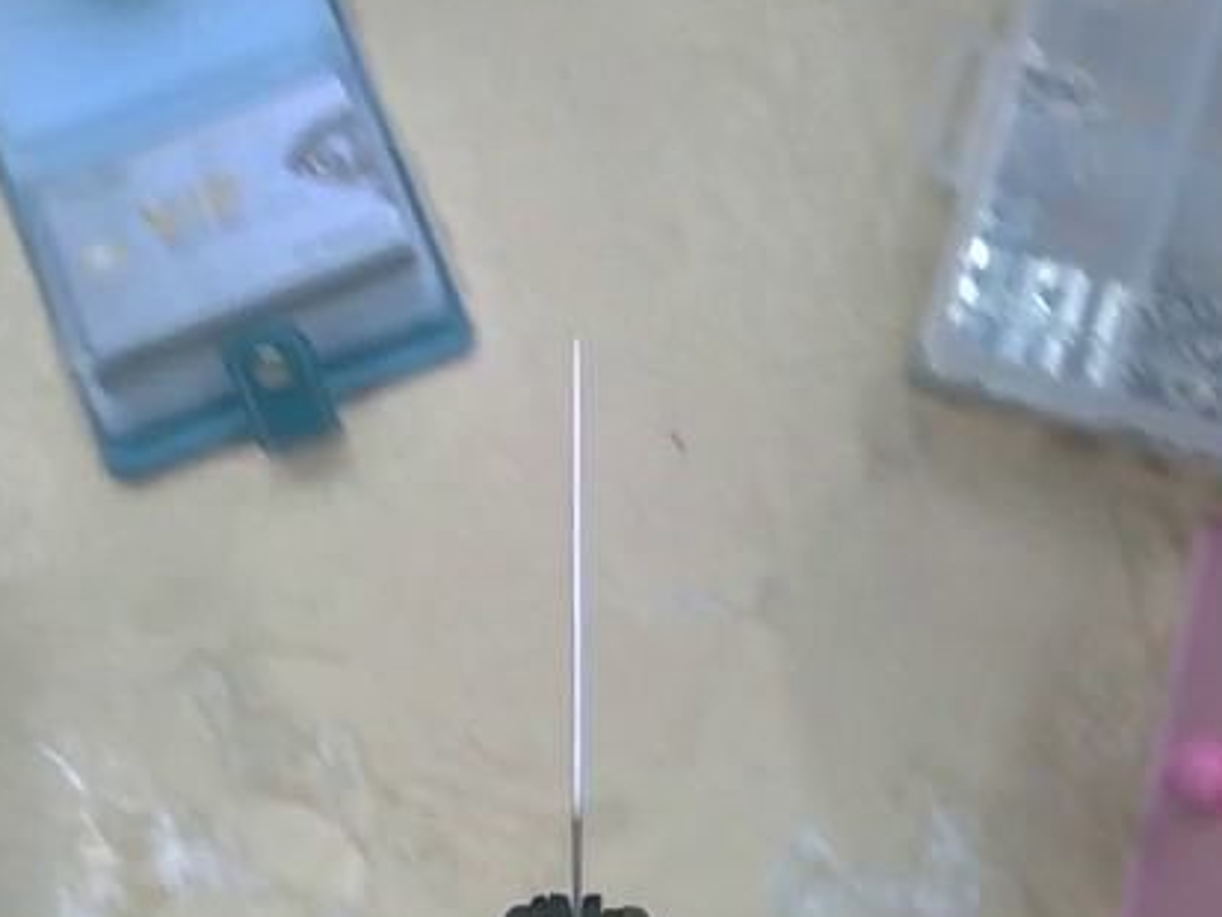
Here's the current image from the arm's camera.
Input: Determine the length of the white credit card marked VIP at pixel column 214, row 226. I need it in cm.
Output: 9.0
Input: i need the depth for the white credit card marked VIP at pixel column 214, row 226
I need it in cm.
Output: 33.3
